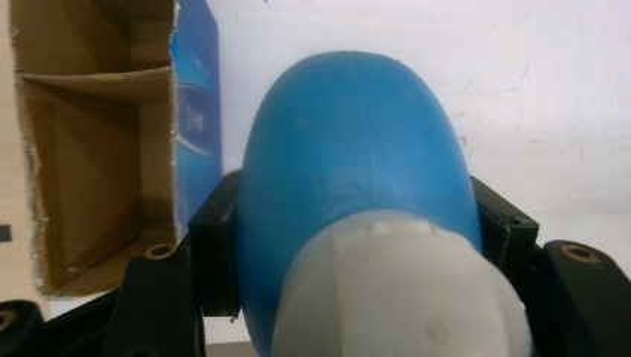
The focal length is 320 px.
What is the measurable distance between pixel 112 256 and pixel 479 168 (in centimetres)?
42.4

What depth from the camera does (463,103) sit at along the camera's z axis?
400mm

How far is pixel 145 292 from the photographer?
60mm

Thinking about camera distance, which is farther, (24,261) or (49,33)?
(24,261)

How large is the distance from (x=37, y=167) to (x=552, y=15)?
0.56 metres

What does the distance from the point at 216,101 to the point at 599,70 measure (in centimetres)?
47.8

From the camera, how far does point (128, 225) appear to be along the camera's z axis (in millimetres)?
342

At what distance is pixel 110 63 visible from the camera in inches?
12.56

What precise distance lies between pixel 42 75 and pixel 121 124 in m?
0.11

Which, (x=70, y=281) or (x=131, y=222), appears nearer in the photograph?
(x=70, y=281)

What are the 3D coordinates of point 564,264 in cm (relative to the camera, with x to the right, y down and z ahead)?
(5.2, 1.8, 6.7)

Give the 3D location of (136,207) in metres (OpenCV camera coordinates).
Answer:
(-0.202, 0.032, 0.361)

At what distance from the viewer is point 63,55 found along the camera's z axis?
24.9 centimetres

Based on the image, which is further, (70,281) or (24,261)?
(24,261)

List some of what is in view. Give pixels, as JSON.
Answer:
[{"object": "white cap", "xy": [401, 293]}]

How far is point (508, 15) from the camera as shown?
396mm

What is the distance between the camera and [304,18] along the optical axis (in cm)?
37.7

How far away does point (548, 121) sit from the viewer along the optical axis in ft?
1.35
